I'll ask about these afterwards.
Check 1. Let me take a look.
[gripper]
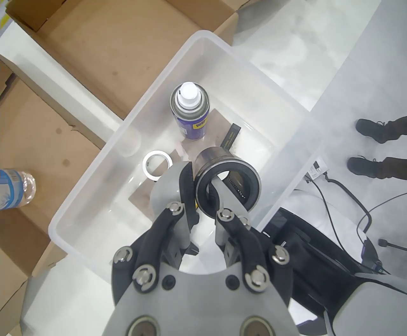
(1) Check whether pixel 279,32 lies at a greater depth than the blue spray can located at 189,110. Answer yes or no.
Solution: yes
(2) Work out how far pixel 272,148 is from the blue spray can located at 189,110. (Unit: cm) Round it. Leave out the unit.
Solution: 17
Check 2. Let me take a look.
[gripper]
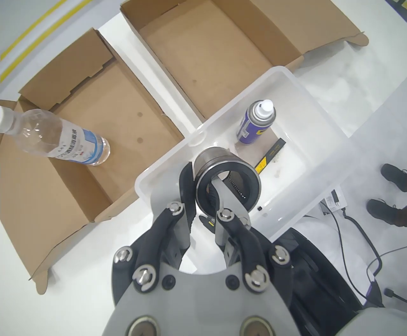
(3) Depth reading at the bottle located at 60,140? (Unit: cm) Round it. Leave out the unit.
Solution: 21
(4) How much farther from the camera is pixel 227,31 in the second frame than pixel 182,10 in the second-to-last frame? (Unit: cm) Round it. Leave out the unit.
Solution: 8
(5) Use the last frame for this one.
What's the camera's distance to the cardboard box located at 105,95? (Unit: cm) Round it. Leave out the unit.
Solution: 34
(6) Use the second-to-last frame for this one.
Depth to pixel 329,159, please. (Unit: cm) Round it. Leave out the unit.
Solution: 98
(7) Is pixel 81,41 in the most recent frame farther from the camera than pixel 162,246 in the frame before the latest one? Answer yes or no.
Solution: yes
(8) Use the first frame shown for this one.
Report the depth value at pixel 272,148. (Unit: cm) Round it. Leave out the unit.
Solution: 26
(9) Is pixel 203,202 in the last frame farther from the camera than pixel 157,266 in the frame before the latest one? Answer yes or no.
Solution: yes
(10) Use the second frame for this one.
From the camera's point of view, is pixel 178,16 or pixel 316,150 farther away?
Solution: pixel 178,16
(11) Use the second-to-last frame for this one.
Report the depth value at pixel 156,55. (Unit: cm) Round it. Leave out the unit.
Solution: 25
